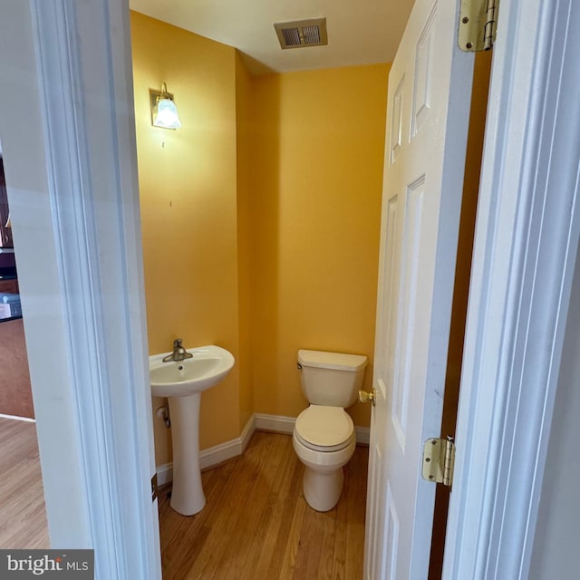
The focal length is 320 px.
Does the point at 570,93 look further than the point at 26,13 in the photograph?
No

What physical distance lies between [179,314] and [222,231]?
541 millimetres

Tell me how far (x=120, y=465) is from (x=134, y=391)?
15cm

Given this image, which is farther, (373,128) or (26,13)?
(373,128)

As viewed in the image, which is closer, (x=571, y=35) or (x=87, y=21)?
(x=571, y=35)

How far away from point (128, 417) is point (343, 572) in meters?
1.40

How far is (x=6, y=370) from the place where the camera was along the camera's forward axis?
1.37m

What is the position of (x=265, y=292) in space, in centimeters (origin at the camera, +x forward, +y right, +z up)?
(229, -18, -2)

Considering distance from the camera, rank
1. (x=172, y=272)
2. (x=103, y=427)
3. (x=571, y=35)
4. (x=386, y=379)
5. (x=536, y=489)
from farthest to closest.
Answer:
(x=172, y=272)
(x=386, y=379)
(x=103, y=427)
(x=536, y=489)
(x=571, y=35)

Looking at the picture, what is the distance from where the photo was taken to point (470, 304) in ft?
1.72

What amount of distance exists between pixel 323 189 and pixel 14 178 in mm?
1756

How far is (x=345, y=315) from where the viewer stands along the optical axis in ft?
7.20

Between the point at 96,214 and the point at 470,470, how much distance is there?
770 millimetres

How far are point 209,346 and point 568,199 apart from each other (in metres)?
1.80

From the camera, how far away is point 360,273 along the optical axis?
2.13m

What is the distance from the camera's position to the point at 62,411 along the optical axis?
622 millimetres

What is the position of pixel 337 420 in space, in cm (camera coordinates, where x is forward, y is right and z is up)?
(186, 28, -76)

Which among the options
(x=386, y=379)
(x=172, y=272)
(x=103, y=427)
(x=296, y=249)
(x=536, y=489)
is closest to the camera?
(x=536, y=489)

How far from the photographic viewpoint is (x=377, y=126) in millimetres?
1974

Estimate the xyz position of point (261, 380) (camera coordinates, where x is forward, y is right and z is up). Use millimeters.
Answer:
(2416, -216, -684)

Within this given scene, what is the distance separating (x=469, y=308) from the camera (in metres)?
0.53

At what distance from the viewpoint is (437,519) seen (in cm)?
80

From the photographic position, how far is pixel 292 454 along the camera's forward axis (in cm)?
221
